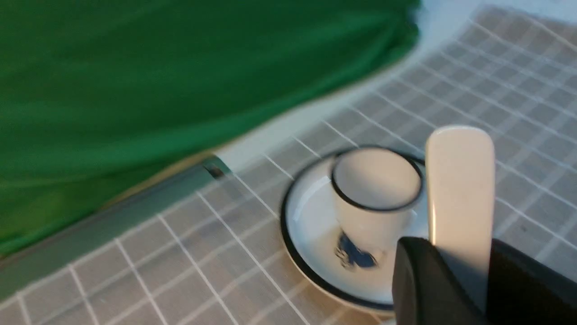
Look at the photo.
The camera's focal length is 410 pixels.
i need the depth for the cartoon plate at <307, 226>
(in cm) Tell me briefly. The camera is separated from the cartoon plate at <307, 226> by 39.7 cm.
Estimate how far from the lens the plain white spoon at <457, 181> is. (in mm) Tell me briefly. The plain white spoon at <457, 181> has a depth from the camera of 109 mm.
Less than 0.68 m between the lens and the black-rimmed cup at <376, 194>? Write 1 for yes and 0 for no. 1
